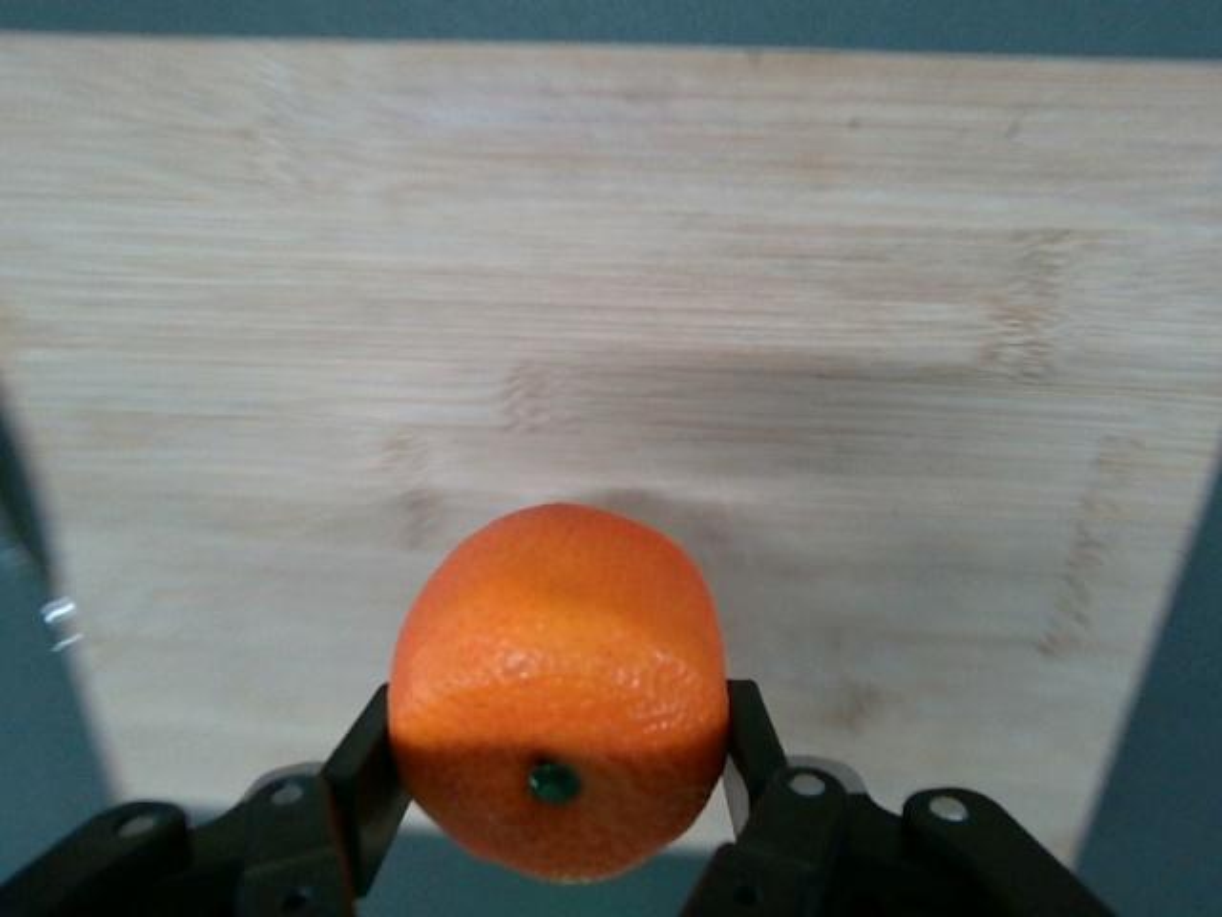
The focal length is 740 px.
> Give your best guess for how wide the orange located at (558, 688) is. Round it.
About 6cm
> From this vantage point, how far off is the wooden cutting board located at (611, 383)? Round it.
About 19cm
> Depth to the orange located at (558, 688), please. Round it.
About 12cm
